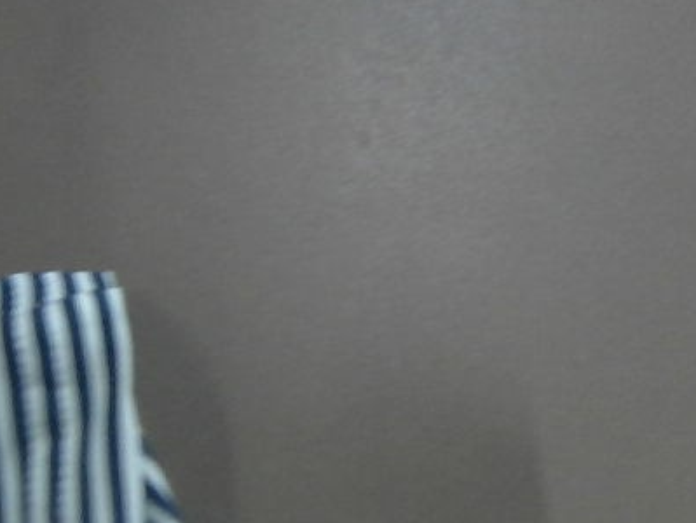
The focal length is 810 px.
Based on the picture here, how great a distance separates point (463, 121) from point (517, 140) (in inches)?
0.59

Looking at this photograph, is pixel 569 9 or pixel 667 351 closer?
pixel 667 351

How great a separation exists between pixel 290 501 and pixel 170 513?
0.026 meters

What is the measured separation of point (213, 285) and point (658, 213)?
0.116 m

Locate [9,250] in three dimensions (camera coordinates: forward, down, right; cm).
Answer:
(18.2, -0.3, -7.6)

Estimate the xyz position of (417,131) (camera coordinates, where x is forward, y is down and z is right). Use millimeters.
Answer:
(206, -33, 18)

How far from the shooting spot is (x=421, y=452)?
186mm

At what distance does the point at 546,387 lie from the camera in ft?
0.637

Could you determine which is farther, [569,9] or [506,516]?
[569,9]

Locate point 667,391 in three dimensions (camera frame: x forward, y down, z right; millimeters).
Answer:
(199, 32, 79)

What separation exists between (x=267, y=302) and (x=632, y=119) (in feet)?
0.361

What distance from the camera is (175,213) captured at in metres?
0.190

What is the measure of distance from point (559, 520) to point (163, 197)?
0.392 ft

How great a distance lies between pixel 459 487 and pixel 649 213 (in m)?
0.087

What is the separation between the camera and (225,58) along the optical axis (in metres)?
0.202

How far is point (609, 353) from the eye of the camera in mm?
199

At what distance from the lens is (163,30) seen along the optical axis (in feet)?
0.661

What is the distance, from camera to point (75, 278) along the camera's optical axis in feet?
0.551

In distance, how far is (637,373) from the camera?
0.653 feet

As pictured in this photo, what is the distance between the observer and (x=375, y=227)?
7.78 inches
